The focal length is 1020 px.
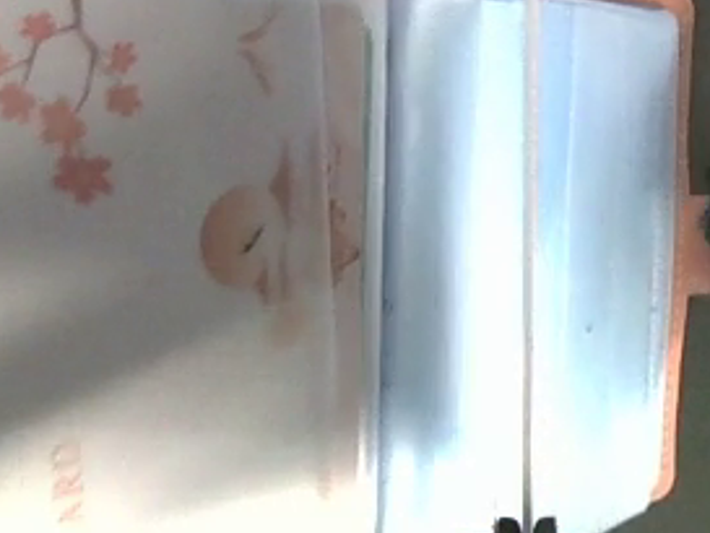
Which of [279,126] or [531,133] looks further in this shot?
[531,133]

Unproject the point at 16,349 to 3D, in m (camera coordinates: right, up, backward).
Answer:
(-0.034, -0.009, -0.112)

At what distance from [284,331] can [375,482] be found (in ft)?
0.097

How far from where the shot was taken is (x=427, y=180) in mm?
145

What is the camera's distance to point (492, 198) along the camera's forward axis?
6.04 inches

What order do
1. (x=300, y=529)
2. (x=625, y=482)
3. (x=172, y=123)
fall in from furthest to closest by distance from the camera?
(x=625, y=482) → (x=300, y=529) → (x=172, y=123)

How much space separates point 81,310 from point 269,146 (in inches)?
1.15

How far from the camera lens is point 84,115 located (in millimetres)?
112

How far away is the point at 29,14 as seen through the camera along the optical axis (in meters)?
0.107

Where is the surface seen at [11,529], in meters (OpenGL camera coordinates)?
(-0.036, -0.028, -0.116)

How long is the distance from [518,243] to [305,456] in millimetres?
47

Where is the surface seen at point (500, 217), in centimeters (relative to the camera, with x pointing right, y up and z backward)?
(2.2, 0.8, -15.5)

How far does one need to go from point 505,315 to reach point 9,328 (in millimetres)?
75

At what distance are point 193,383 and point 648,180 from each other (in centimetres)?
9.2

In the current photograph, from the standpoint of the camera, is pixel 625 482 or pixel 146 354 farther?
pixel 625 482

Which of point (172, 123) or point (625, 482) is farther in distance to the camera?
point (625, 482)

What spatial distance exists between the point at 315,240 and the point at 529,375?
4.6cm

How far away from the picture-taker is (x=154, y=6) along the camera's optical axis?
0.378 ft

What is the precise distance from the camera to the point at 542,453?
0.166m

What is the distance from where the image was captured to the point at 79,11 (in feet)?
0.362

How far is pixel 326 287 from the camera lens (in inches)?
5.37

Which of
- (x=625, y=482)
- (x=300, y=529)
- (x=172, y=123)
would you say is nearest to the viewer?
(x=172, y=123)

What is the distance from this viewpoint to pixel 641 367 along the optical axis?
0.185 m
